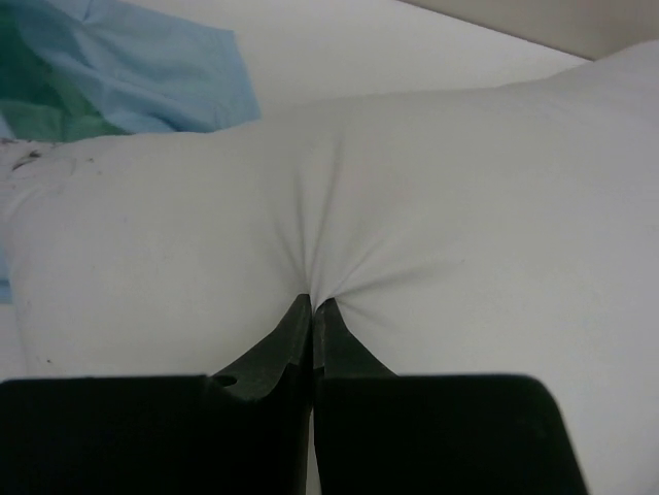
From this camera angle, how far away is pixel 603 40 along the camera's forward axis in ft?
1.494

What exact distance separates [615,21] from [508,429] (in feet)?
1.841

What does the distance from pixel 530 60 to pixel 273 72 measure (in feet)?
0.997

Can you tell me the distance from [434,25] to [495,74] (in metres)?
0.097

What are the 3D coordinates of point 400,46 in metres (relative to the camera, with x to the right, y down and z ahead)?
(0.081, -0.240, 0.477)

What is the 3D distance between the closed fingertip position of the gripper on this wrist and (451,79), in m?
0.409

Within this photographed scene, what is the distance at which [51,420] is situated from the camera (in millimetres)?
32

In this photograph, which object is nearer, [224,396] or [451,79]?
[224,396]

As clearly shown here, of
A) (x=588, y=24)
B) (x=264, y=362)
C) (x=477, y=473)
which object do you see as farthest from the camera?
(x=588, y=24)

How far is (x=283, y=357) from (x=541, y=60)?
53.1 centimetres

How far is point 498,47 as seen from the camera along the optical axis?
481 mm

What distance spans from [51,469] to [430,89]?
0.495 metres

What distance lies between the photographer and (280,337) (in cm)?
10.1

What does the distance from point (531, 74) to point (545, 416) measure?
1.761ft

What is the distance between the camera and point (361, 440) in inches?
1.23

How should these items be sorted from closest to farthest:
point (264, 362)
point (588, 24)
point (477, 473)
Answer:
point (477, 473) < point (264, 362) < point (588, 24)

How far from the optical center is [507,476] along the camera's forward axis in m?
0.029

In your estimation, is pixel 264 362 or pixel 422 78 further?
pixel 422 78

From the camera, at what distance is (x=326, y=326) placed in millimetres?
108

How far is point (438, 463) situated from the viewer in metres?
0.029

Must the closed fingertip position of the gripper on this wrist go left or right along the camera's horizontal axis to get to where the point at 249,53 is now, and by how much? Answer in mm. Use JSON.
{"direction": "left", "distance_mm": 90}

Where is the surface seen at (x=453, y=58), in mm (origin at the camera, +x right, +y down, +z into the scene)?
(143, -226, 475)

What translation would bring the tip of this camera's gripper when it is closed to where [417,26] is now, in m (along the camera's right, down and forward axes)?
(0.109, -0.289, 0.337)

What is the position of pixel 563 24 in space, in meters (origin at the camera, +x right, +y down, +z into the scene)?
(0.262, -0.255, 0.454)

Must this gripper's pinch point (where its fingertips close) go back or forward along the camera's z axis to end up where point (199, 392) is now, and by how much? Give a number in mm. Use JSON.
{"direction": "back", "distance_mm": 115}

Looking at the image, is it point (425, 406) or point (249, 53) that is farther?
point (249, 53)

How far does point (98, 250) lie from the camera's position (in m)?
0.280
